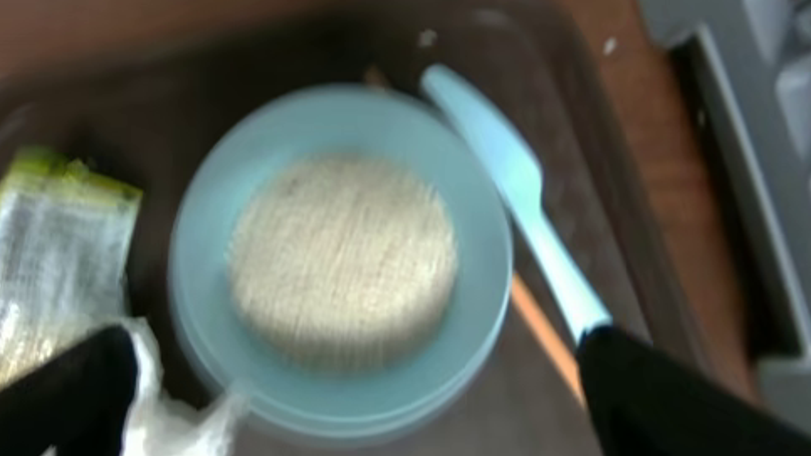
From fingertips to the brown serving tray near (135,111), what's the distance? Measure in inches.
7.4 in
